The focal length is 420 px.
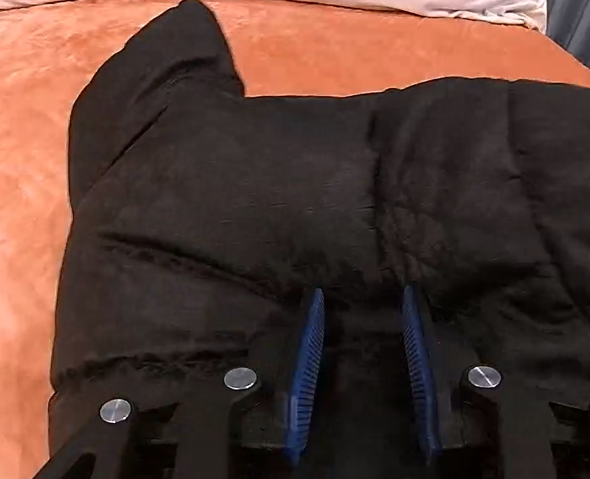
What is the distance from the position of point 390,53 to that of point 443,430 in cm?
72.9

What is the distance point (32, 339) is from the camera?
0.889ft

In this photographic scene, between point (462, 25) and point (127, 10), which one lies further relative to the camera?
point (462, 25)

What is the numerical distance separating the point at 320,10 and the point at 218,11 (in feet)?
0.729

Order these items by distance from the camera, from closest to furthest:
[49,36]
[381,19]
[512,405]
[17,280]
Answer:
[512,405] → [17,280] → [49,36] → [381,19]

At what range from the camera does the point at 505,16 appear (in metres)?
0.965

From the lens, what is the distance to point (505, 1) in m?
0.947

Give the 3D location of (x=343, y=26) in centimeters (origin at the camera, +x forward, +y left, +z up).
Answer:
(74.9, -8.5, 41.8)

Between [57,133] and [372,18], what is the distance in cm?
68.4

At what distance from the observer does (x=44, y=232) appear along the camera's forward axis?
0.339 metres

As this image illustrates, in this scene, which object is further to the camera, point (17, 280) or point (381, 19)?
point (381, 19)

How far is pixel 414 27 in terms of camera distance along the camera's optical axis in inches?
32.02

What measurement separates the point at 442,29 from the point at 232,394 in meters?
0.973

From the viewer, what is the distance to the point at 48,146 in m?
0.417

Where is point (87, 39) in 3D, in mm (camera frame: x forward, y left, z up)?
(611, 379, 331)

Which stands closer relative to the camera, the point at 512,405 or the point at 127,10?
the point at 512,405

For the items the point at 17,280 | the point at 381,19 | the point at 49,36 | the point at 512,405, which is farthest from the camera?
the point at 381,19

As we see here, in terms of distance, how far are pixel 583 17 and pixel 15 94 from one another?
180.2 cm

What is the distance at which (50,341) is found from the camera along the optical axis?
27.3cm

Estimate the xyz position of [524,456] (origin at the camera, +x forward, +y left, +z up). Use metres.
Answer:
(0.054, -0.035, -0.036)

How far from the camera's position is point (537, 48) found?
87.5cm

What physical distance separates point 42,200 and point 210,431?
0.386 m

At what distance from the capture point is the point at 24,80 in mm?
509
